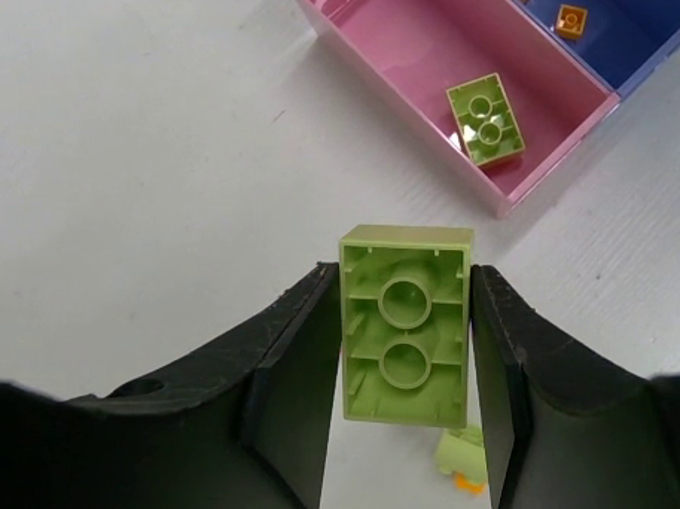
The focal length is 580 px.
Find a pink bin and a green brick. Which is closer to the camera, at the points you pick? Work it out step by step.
Pink bin: pixel (403, 8), depth ≈ 36.2 cm
Green brick: pixel (403, 276), depth ≈ 14.0 cm
Depths: 14.0 < 36.2
Closer to the camera: green brick
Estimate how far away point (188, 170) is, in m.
0.360
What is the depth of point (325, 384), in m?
0.121
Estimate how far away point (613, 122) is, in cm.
34.8
